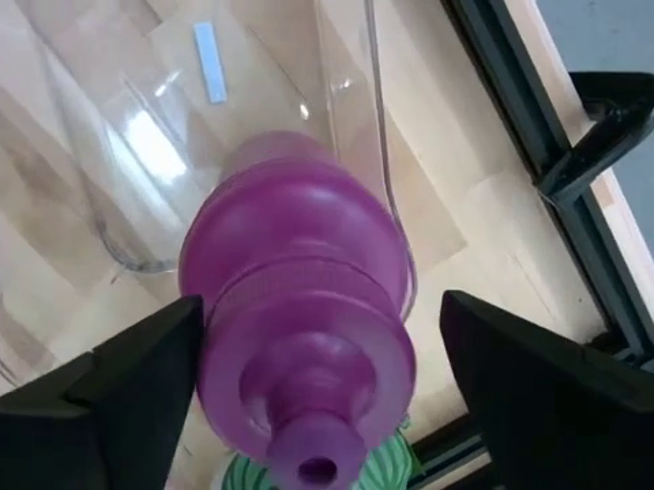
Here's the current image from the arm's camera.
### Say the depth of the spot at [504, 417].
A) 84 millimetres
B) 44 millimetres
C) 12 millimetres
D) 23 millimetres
A) 84 millimetres

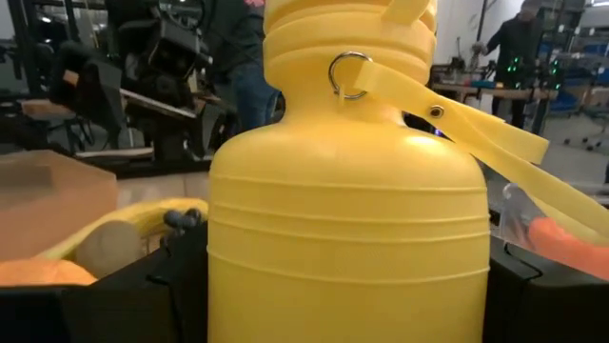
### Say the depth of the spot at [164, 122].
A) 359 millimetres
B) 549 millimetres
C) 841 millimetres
A) 359 millimetres

